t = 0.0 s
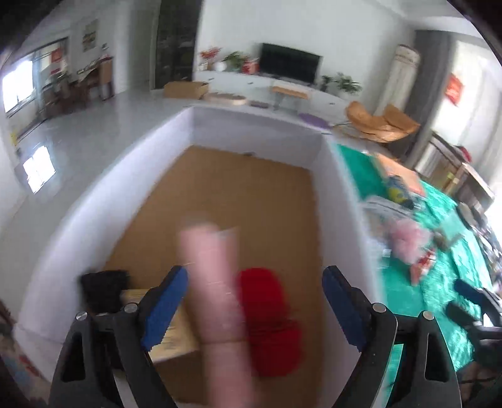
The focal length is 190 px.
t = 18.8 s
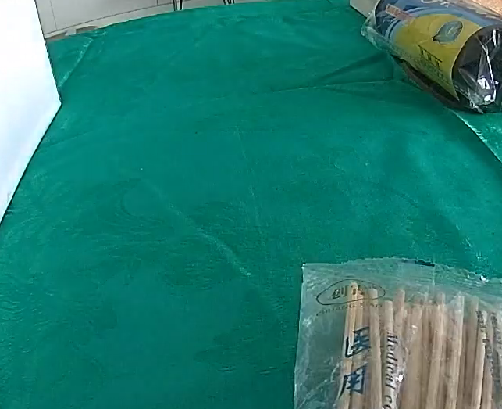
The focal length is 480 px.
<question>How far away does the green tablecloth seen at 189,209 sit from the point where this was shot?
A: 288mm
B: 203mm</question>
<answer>B: 203mm</answer>
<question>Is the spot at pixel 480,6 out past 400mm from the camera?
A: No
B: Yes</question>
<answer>A: No</answer>
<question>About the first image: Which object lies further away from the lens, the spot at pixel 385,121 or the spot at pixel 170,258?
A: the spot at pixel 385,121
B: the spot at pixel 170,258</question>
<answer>A: the spot at pixel 385,121</answer>
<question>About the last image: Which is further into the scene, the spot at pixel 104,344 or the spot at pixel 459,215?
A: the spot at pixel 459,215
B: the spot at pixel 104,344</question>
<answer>A: the spot at pixel 459,215</answer>
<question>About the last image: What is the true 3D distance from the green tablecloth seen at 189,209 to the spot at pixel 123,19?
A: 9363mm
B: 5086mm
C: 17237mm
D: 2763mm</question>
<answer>D: 2763mm</answer>
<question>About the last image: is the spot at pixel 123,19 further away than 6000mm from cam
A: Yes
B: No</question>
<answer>B: No</answer>
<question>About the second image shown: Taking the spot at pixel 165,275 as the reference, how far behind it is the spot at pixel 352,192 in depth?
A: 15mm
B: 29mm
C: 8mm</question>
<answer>B: 29mm</answer>
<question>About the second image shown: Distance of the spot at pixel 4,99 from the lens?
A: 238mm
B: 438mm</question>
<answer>A: 238mm</answer>
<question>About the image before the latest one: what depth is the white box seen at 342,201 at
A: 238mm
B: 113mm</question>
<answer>A: 238mm</answer>
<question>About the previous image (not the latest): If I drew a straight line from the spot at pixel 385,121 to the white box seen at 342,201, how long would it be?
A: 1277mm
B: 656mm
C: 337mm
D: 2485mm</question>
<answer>D: 2485mm</answer>
